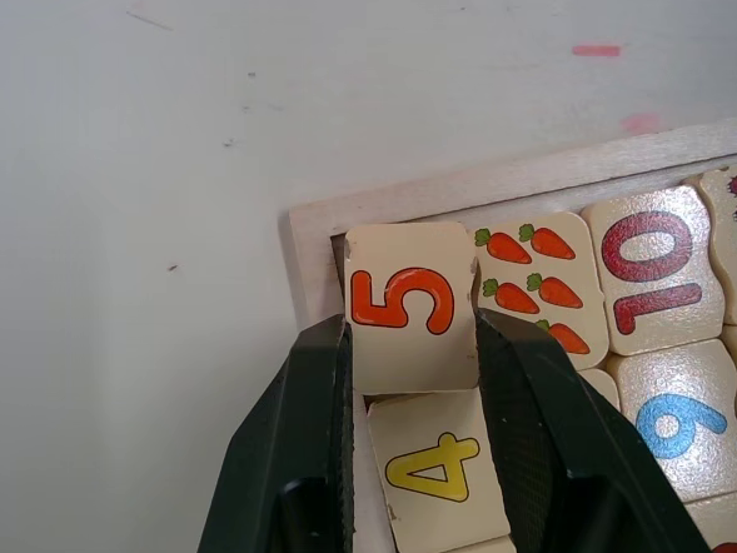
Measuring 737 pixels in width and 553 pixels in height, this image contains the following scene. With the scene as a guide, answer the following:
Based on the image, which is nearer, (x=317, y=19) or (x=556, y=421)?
(x=556, y=421)

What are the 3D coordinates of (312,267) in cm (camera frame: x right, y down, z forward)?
(-1.3, -0.2, 11.1)

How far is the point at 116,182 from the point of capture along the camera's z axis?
0.110m

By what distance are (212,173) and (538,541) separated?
0.311 ft

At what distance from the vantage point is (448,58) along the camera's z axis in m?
0.113

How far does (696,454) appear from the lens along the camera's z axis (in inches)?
4.36

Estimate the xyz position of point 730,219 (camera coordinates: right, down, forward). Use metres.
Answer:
(0.082, -0.013, 0.110)

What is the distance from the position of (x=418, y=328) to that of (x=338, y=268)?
0.97 inches

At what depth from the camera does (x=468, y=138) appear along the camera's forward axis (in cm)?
11.4

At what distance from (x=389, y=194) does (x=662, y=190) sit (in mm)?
61

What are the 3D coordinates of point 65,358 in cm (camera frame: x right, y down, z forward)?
(-6.9, 1.9, 11.1)

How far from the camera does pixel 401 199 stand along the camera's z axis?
0.111m

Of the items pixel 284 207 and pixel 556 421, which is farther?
pixel 284 207

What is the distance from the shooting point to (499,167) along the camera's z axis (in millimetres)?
113

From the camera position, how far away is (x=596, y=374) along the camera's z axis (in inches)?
4.31

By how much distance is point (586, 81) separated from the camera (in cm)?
11.5

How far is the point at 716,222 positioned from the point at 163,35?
13.2cm

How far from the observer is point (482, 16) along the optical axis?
114 mm

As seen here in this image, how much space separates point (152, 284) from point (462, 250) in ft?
0.228

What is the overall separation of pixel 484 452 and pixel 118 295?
0.293 feet
